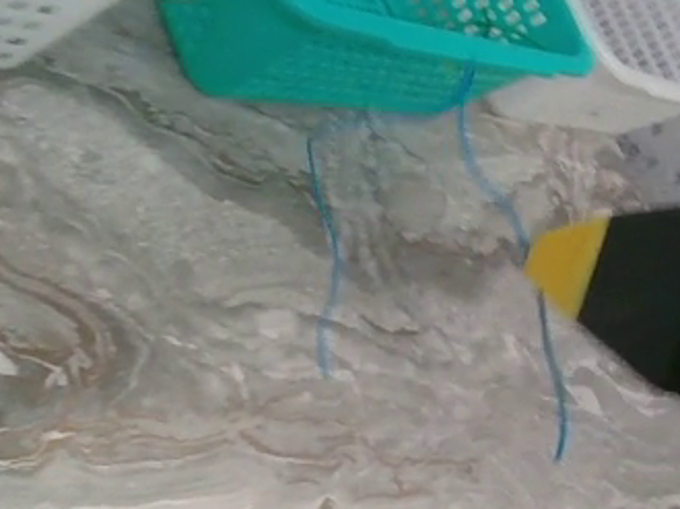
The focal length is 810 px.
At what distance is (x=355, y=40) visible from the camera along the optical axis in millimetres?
355

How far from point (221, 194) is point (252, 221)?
19 mm

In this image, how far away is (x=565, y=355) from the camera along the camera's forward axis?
519 mm

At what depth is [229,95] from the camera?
0.43 meters

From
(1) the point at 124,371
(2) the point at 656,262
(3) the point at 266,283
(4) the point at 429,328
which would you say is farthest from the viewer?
(4) the point at 429,328

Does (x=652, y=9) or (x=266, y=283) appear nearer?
(x=266, y=283)

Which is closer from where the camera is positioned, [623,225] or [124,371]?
[623,225]

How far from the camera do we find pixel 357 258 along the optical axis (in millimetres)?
440

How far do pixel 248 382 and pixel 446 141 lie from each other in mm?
257

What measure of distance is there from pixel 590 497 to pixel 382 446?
16.1 centimetres

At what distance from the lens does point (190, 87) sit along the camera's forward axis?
424mm

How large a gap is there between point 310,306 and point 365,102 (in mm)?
143

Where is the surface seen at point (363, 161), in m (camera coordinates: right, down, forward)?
(0.015, -0.053, 0.483)

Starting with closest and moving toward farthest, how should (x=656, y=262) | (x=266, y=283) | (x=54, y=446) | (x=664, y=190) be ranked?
(x=656, y=262) → (x=54, y=446) → (x=266, y=283) → (x=664, y=190)

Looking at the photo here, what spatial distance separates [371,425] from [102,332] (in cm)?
13.5

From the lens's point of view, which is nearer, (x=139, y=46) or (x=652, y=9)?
(x=139, y=46)

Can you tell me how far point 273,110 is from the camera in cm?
45.5

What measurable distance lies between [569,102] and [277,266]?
28.5cm

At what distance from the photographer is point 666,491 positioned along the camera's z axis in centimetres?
51.7

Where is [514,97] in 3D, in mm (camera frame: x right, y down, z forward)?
(123, -109, 573)

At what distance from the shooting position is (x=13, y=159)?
344 millimetres

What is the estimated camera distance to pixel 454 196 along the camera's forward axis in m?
0.52

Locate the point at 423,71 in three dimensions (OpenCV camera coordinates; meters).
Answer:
(0.046, -0.098, 0.448)
